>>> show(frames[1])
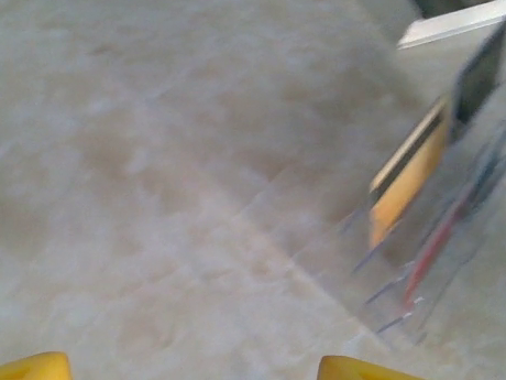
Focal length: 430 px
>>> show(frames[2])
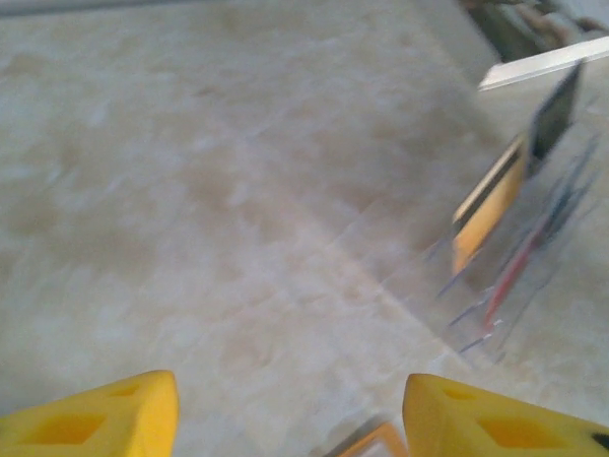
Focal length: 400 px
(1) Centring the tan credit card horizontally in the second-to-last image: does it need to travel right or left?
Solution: Left.
